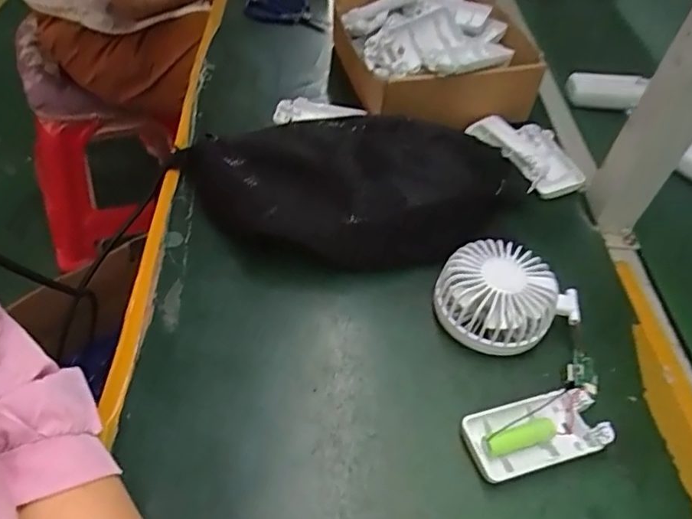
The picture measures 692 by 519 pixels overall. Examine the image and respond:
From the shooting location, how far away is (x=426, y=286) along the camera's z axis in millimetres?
460

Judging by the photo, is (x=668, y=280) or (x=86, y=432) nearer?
(x=86, y=432)

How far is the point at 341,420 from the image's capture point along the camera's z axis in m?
0.390

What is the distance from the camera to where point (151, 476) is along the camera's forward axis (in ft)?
1.169

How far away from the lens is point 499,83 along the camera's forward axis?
0.582 m

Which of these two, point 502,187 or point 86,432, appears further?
point 502,187

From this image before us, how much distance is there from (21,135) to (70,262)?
77.9cm

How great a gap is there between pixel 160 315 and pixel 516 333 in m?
0.268

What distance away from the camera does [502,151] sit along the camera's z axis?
540mm

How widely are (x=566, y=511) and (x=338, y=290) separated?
0.224 metres

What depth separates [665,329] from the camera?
0.474 metres

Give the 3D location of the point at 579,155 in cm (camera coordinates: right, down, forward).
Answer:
(25.6, -11.4, 64.0)

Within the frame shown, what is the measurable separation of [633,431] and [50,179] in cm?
109.8

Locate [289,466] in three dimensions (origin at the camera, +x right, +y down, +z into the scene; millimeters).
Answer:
(-36, 133, 367)

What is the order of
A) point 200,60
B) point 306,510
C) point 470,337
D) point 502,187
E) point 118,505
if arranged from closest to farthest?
point 118,505
point 306,510
point 470,337
point 502,187
point 200,60

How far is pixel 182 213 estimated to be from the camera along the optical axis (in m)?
0.505

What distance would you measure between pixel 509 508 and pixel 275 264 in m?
0.252

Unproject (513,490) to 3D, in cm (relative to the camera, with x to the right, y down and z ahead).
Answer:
(10.6, 14.7, 37.0)

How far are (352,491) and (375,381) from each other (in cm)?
7.8

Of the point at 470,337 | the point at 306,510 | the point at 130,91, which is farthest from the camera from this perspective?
the point at 130,91

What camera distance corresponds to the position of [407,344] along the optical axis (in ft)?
1.427

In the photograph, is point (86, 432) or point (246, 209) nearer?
point (86, 432)

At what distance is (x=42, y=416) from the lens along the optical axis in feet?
0.969
